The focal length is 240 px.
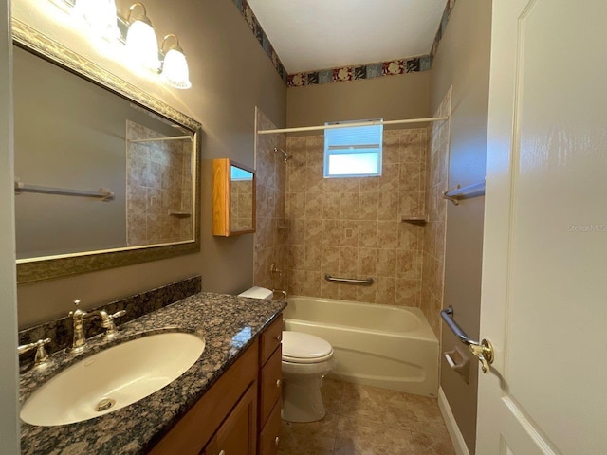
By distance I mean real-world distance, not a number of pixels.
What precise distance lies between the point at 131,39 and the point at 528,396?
1.66 metres

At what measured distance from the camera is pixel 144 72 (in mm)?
1054

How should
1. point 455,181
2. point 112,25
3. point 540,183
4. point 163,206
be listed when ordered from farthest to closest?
point 455,181
point 163,206
point 112,25
point 540,183

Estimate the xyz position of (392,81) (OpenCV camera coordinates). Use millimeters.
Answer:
(920, -1510, 2484)

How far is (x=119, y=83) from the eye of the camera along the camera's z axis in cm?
93

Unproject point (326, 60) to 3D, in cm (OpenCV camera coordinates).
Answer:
(24, -172, 246)

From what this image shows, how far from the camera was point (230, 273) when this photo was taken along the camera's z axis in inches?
68.1

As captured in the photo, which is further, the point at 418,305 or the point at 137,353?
the point at 418,305

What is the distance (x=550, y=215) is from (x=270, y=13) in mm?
2307

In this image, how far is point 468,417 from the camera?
1.30 m

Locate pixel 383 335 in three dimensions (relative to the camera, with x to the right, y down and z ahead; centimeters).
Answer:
(65, 87, 193)

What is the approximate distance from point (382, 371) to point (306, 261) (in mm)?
1308

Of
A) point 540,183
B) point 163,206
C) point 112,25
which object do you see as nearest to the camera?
point 540,183

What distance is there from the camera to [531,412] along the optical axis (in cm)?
53

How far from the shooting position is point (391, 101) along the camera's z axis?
251cm

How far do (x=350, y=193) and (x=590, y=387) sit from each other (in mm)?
2381

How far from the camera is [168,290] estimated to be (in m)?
1.17

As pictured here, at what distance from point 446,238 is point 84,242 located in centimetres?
199

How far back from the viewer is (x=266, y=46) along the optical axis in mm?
2180

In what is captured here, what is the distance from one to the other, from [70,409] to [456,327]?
1532 mm

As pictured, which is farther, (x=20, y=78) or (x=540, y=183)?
(x=20, y=78)

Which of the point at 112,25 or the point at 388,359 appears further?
the point at 388,359

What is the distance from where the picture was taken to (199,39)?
1370 millimetres
